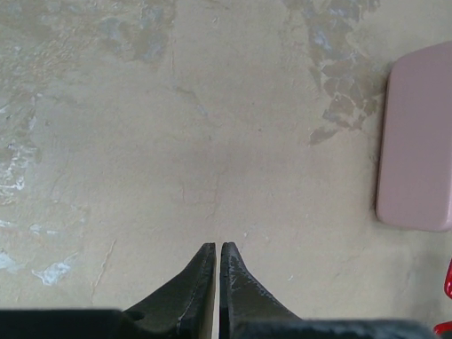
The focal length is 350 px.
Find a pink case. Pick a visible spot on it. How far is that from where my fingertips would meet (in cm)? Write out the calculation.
Where the fingertips would meet: at (218, 250), depth ≈ 14.8 cm
Pink case: at (430, 84), depth ≈ 29.7 cm
Forward = object depth - fingertip depth = 29.7 - 14.8 = 14.9 cm
Right of the fingertips ≈ 17.5 cm
Down from the fingertips ≈ -11.8 cm
Straight-line distance = √(forward² + right² + down²) = √(14.9² + 17.5² + (-11.8)²) = 25.8 cm
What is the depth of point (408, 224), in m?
0.303
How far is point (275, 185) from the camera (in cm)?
30.7
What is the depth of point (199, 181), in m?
0.279
